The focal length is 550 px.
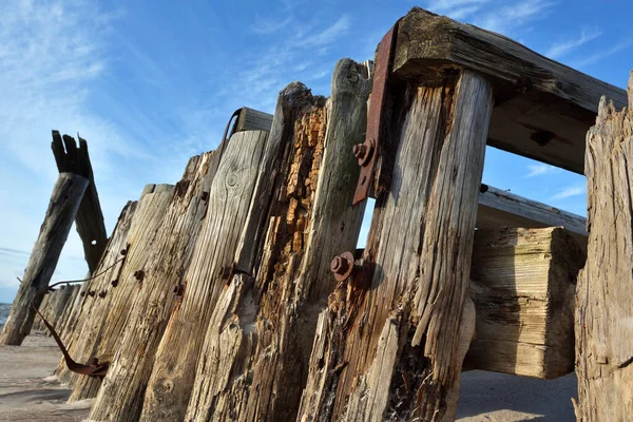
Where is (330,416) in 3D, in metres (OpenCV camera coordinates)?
(0.05, 0.71, 1.90)

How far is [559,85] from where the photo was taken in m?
2.16

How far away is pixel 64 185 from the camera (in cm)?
867

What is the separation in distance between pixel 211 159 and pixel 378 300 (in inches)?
105

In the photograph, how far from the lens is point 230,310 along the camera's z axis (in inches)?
110

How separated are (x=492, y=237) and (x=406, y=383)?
2.17 ft

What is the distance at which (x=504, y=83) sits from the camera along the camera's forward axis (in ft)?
6.93

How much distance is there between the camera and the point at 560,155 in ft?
9.20

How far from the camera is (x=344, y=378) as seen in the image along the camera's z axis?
1.91 meters

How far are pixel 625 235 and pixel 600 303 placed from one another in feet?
0.68

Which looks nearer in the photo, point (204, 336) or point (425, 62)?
point (425, 62)

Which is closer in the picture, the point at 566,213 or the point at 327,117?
the point at 327,117

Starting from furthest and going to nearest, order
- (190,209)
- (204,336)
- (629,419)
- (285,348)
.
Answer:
1. (190,209)
2. (204,336)
3. (285,348)
4. (629,419)

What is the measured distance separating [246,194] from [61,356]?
16.7 ft

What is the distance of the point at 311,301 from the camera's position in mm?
2572

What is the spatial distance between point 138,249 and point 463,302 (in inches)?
146

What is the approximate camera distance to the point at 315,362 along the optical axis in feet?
6.53

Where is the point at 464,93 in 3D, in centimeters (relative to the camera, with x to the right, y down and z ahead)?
(56, -44, 205)

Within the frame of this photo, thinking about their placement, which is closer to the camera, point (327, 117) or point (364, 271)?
point (364, 271)

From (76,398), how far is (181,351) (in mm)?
1773

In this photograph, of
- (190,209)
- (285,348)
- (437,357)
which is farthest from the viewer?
(190,209)

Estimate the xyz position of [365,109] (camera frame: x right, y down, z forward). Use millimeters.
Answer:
(256, -531, 2848)

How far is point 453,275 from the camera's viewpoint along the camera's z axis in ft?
6.21
